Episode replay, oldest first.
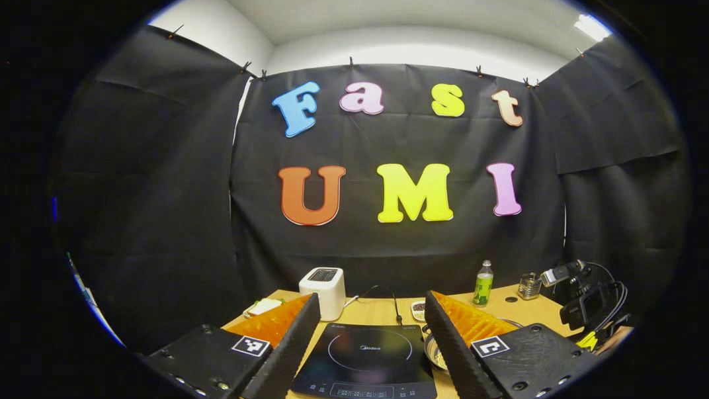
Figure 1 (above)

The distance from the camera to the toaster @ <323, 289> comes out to 583 mm.
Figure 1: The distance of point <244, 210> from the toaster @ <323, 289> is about 642 mm.
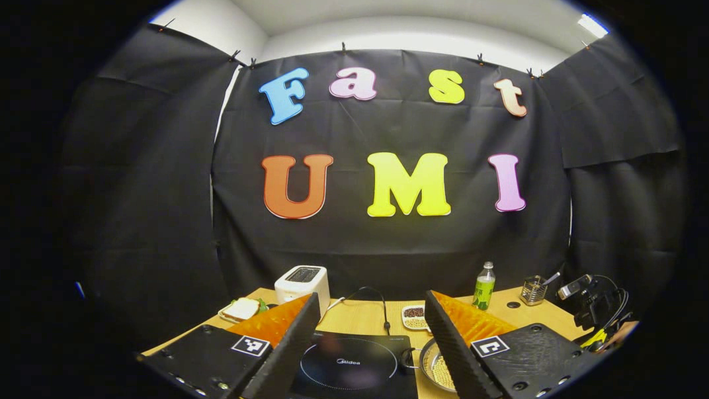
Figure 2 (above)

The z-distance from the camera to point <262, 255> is 838 mm.
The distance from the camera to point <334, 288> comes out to 807 mm.
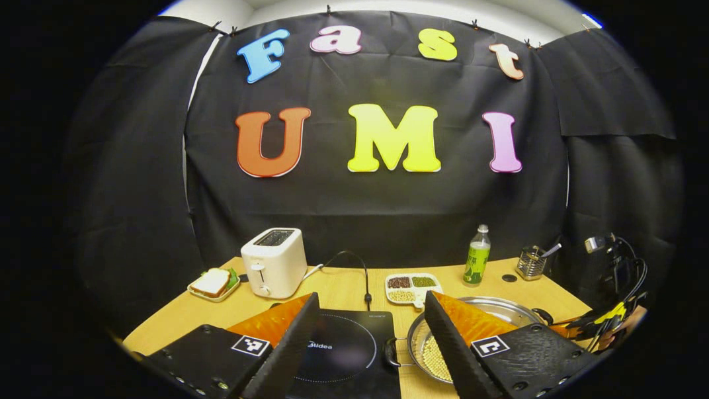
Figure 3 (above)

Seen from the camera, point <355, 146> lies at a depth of 754 mm.
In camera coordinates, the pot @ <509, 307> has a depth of 287 mm.
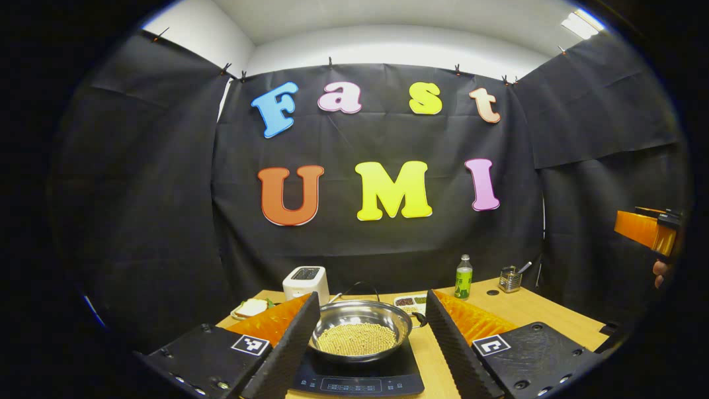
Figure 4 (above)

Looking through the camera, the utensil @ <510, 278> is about 585 mm away.
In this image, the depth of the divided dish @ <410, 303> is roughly 663 mm.
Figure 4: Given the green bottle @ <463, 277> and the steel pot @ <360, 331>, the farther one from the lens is the green bottle.
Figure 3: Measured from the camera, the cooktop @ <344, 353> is 258 mm away.
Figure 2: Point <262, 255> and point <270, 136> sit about 610 mm from each other.
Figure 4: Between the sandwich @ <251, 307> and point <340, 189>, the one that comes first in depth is the sandwich @ <251, 307>.
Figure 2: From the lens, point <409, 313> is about 566 mm away.
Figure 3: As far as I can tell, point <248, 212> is 775 mm from the camera.
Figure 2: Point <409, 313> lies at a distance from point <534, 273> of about 654 mm.
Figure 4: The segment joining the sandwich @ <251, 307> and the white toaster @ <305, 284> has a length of 237 mm.
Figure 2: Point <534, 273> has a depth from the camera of 650 mm.
